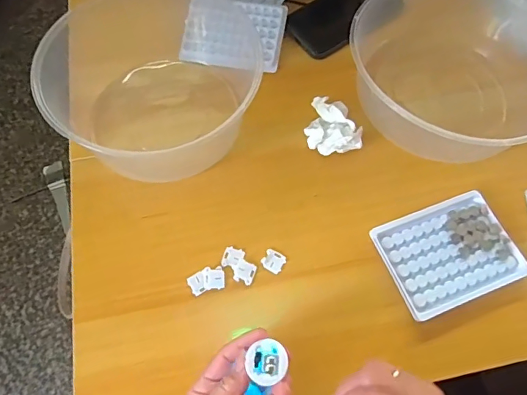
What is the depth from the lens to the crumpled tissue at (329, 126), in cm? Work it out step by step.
Edge pixels: (326, 96), (326, 156)
Real size across the line of sight ≈ 6.8 cm
Apparent size = 156 - 96 = 60 px
Focal length ≈ 460 px
Distance = focal length · real size / apparent size = 460 · 6.8 / 60 = 52.1 cm
